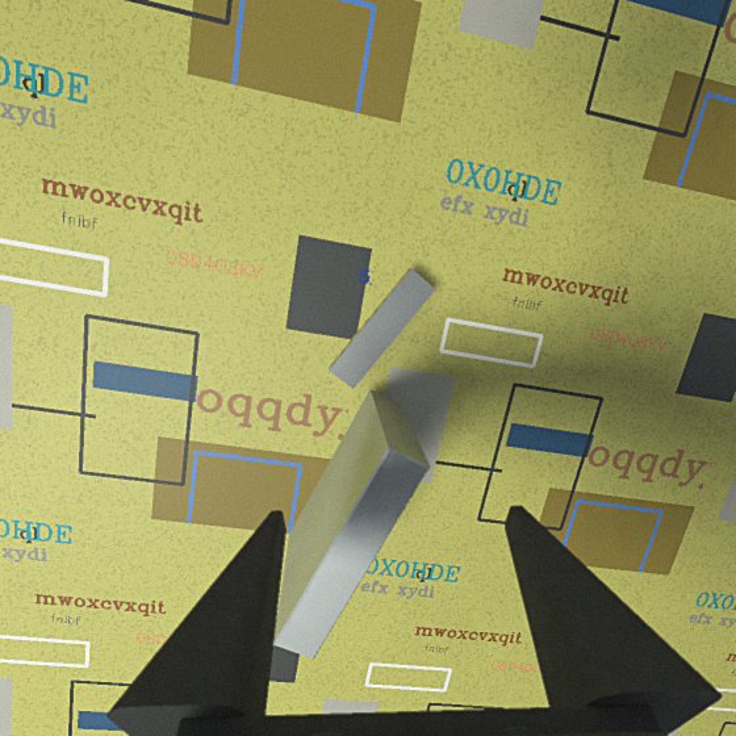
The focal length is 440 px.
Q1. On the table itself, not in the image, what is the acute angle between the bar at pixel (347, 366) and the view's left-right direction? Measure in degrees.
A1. 51 degrees.

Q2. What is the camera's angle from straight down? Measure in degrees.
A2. 15 degrees.

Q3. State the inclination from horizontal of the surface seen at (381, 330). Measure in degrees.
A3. 0 degrees.

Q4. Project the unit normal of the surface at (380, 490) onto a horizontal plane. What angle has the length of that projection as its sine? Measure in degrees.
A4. 0 degrees.

